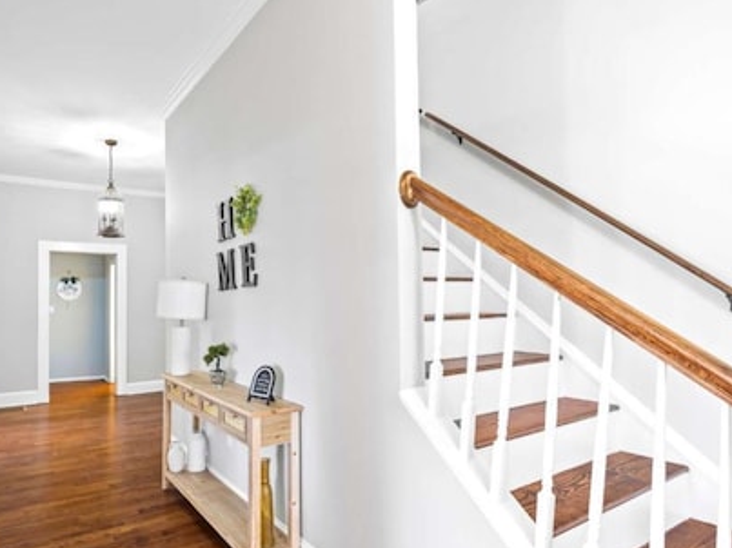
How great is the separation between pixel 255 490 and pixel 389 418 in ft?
2.47

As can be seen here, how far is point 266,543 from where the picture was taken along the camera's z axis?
6.98ft

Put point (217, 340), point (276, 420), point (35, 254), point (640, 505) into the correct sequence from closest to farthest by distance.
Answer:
1. point (640, 505)
2. point (276, 420)
3. point (217, 340)
4. point (35, 254)

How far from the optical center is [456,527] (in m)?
1.54

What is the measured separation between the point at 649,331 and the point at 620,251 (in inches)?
54.6

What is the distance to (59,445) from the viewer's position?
12.7 feet

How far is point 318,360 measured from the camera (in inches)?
86.2

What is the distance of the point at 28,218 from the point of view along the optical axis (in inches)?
220

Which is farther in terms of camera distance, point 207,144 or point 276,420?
point 207,144

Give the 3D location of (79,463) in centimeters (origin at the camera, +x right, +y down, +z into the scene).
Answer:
(-223, 147, 345)

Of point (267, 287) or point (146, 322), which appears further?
point (146, 322)

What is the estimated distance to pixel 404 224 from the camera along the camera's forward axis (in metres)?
1.81

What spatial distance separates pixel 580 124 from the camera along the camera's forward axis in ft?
8.59

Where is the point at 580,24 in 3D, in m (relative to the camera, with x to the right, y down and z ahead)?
(1.00, -1.20, 2.65)

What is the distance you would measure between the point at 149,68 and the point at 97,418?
3.63m

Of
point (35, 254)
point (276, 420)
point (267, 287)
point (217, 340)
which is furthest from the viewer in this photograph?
point (35, 254)

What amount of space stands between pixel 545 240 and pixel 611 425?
97cm

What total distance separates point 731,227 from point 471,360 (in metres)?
1.31

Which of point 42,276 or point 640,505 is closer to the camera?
point 640,505

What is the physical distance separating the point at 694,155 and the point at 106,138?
451 cm

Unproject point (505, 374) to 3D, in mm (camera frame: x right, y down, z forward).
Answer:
(394, 298, 1489)

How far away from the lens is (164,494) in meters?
2.97

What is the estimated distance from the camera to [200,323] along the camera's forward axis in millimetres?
3368
